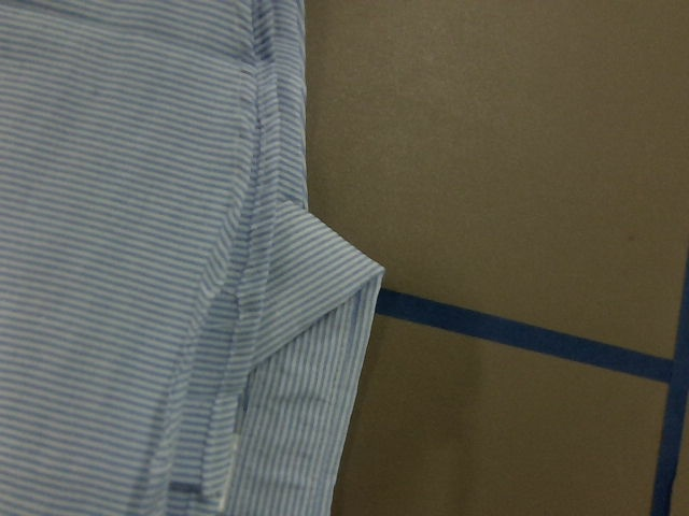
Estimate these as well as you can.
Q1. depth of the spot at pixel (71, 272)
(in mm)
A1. roughly 159 mm

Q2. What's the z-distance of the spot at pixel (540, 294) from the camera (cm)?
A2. roughly 20.2 cm

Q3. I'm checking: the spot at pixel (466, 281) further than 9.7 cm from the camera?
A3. yes

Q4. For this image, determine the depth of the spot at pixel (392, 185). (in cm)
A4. roughly 19.4 cm

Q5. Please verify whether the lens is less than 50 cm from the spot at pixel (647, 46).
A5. yes

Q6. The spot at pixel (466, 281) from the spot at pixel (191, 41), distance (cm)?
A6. roughly 13.6 cm

